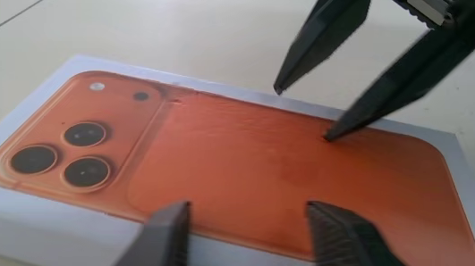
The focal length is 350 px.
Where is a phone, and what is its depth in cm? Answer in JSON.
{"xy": [122, 146], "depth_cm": 13.0}
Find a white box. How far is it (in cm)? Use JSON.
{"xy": [73, 240], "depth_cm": 10.1}
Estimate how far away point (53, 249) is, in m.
0.109
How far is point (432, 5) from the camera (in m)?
0.134
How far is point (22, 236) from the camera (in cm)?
10.8
